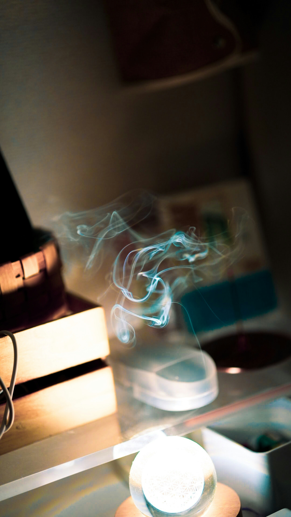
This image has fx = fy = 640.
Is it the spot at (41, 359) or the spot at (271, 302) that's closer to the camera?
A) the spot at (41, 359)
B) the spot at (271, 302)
A)
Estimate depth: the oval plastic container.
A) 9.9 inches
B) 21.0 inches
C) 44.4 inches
B)
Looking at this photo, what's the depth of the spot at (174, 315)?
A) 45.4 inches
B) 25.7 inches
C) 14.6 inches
B)
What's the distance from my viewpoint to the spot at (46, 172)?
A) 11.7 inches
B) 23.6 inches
B)
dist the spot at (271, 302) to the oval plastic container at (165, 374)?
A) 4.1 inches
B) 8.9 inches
B)
